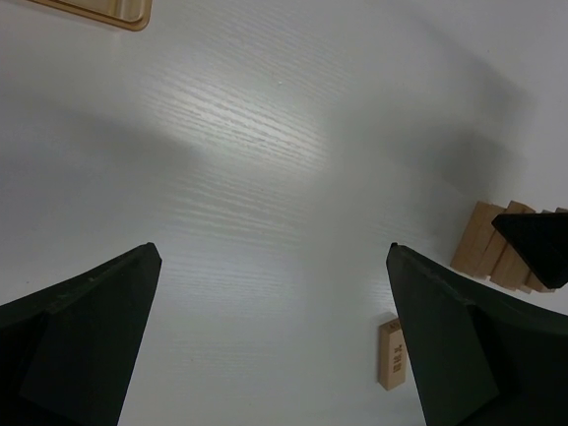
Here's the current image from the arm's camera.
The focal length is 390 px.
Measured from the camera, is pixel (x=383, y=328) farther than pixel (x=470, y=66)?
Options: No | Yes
Yes
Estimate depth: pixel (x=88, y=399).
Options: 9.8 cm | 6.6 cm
9.8 cm
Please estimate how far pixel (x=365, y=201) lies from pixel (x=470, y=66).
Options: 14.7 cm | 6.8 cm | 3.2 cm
14.7 cm
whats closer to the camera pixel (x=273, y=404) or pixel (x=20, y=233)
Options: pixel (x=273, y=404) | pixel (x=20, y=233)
pixel (x=20, y=233)
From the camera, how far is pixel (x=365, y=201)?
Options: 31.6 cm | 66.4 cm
31.6 cm
